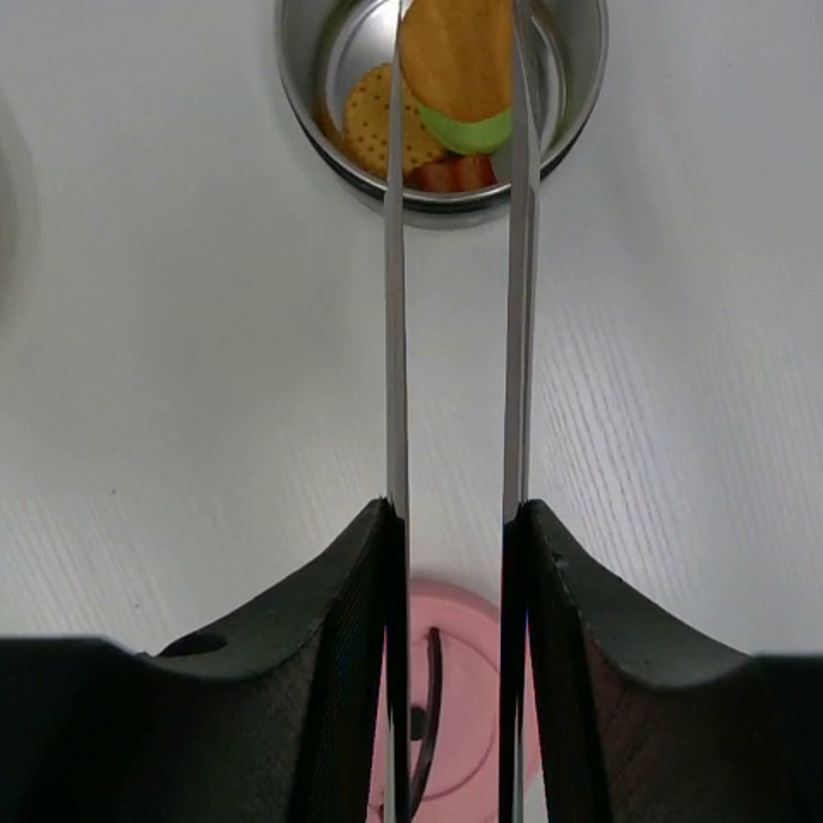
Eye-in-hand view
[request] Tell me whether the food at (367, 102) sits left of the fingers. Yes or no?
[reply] Yes
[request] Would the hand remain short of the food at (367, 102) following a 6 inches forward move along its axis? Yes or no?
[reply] Yes
